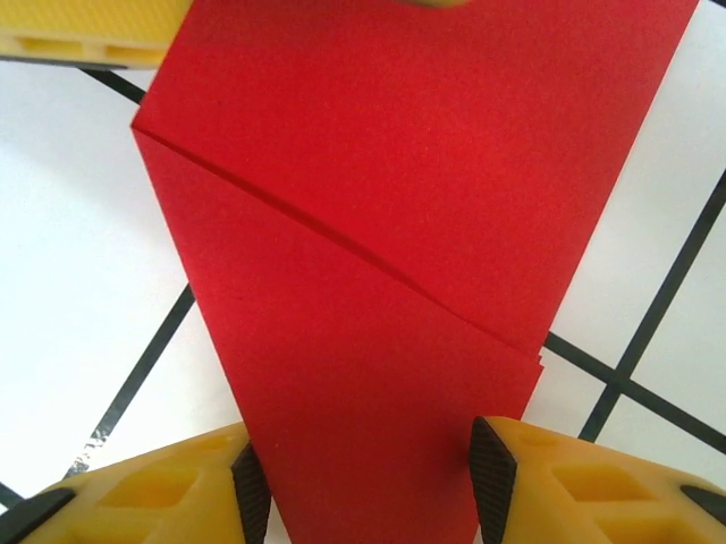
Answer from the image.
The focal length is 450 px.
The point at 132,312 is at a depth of 0.110 m.
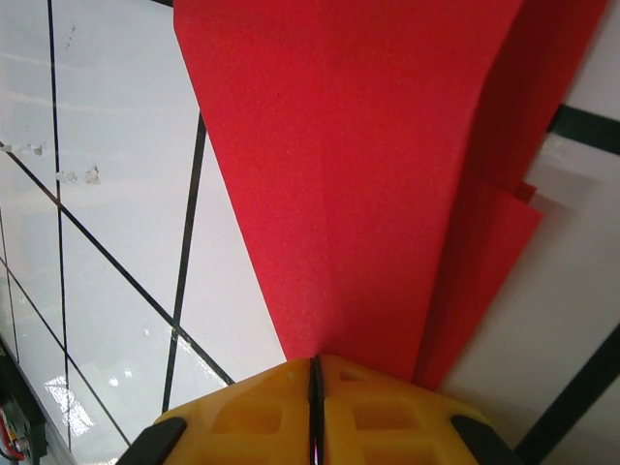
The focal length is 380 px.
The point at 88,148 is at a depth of 0.150 m.
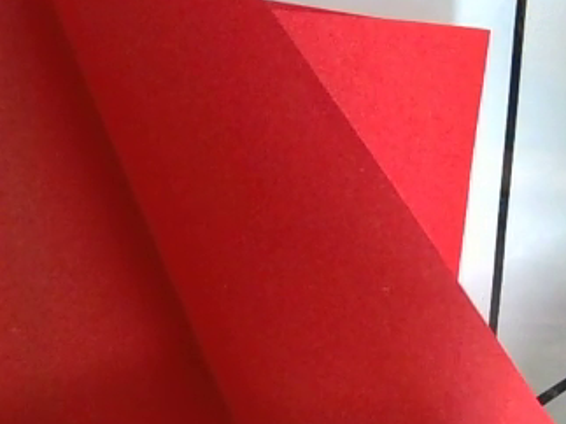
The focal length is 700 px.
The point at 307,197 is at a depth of 0.078 m.
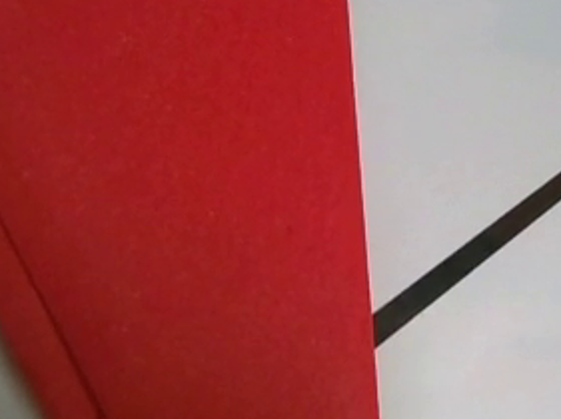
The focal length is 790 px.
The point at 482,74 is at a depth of 0.112 m.
